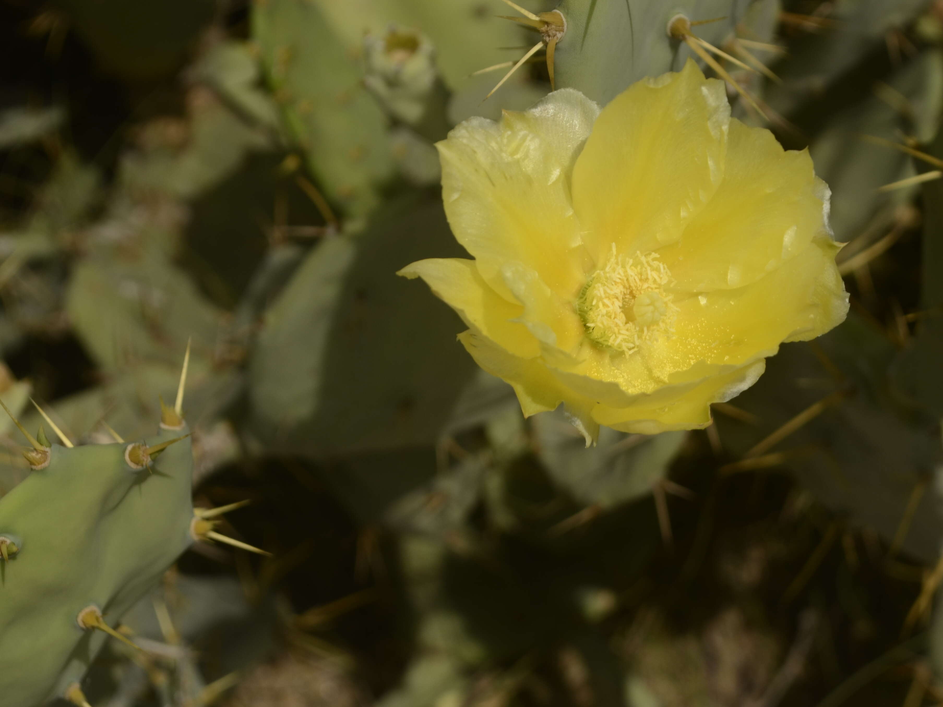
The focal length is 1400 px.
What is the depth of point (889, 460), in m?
0.329
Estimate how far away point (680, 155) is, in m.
0.242
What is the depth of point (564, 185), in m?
0.241
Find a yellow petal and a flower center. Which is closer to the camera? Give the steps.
Yellow petal: at (520, 190), depth ≈ 23.4 cm
Flower center: at (626, 301), depth ≈ 25.8 cm
Compare the depths: 23.4 < 25.8
Closer: yellow petal
